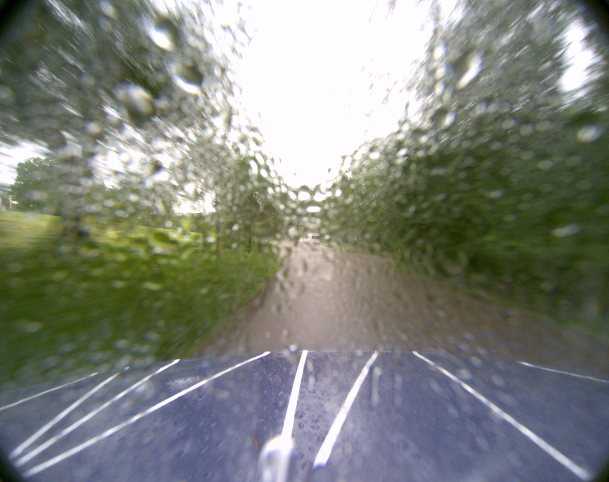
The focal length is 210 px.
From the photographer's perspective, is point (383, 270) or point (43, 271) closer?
point (43, 271)

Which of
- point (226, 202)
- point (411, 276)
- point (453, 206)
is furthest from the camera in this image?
point (226, 202)

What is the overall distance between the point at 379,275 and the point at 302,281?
3.49 meters

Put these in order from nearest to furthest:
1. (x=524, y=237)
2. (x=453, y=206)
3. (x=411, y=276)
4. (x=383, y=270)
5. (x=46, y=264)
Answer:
(x=524, y=237)
(x=453, y=206)
(x=46, y=264)
(x=411, y=276)
(x=383, y=270)

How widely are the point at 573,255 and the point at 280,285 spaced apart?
24.2 feet

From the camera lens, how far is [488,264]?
5232mm

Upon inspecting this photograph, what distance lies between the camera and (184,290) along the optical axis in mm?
5293

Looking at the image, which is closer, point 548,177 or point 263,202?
point 548,177

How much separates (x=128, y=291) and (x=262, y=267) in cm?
637

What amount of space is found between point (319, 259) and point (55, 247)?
13.7 meters

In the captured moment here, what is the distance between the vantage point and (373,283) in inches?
318

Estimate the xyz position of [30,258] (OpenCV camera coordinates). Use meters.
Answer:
(-6.96, 0.39, 5.40)

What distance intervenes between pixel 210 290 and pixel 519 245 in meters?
7.05

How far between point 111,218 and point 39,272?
5665 mm

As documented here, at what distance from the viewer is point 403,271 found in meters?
9.91

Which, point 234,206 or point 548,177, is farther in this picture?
point 234,206

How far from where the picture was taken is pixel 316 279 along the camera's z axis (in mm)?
9248

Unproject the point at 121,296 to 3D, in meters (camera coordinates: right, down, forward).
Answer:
(-3.44, 0.99, 4.00)

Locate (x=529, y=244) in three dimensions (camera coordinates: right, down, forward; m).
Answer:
(4.04, 0.02, 3.85)

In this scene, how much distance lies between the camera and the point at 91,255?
552 centimetres

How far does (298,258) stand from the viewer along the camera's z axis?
17.8 metres

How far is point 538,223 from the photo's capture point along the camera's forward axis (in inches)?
143

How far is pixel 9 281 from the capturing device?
4363 millimetres
